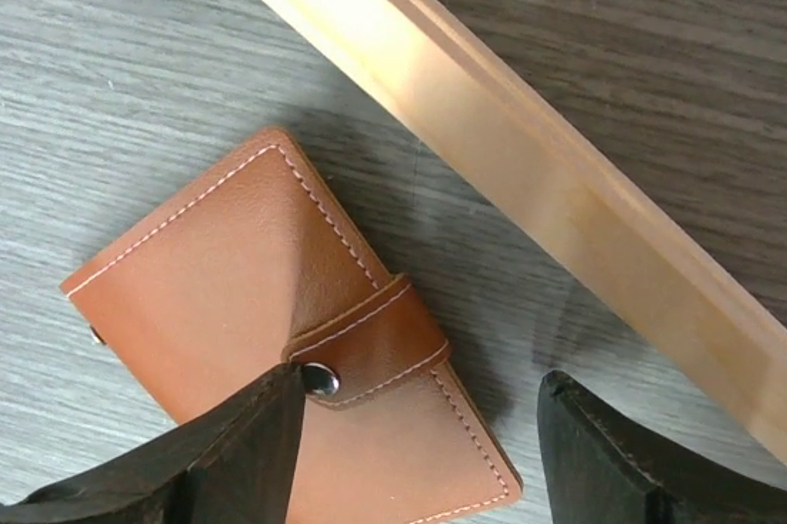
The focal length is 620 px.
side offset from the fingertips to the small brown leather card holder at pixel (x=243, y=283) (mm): left: 40
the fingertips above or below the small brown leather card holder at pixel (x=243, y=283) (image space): below
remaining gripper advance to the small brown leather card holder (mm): 14
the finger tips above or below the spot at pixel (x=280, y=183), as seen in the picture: below
